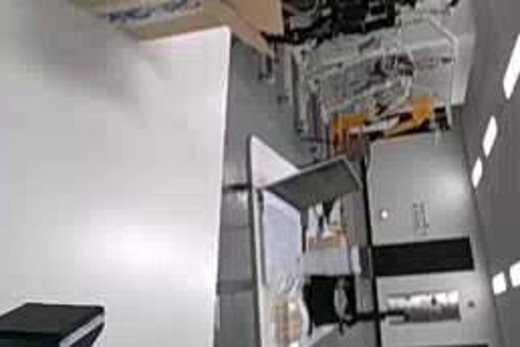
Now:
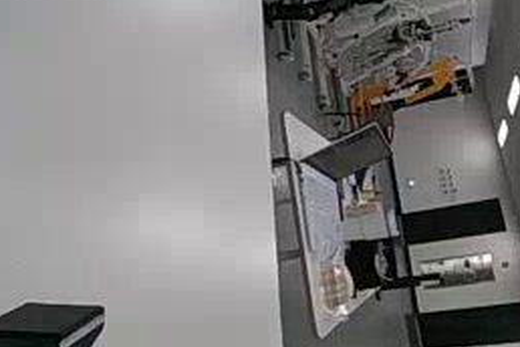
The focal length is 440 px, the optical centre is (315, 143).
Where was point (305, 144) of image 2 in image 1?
[270, 171]
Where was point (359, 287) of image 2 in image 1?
[317, 323]
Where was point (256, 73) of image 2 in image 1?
[216, 96]
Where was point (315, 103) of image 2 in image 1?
[293, 128]
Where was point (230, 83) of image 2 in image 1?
[183, 104]
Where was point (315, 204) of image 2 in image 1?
[275, 234]
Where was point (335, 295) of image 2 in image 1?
[287, 333]
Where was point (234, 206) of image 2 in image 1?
[169, 238]
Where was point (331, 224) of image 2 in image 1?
[291, 256]
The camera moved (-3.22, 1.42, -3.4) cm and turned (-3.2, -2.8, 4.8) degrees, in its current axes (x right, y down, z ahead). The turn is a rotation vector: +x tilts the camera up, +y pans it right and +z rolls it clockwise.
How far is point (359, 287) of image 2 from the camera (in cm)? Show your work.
In image 1: (317, 323)
Lens distortion: small
Without the rotation = (317, 323) rotated by (3.2, 2.8, -4.8) degrees = (352, 294)
Shift in x = 352 − 359 = -7 px, too small to triangulate
Estimated depth ≈ 155.5 cm
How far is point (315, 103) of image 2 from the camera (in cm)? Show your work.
In image 1: (293, 128)
Lens distortion: small
Without the rotation = (293, 128) rotated by (3.2, 2.8, -4.8) degrees = (312, 104)
Shift in x = 312 − 315 = -3 px, too small to triangulate
Estimated depth ≈ 462.0 cm
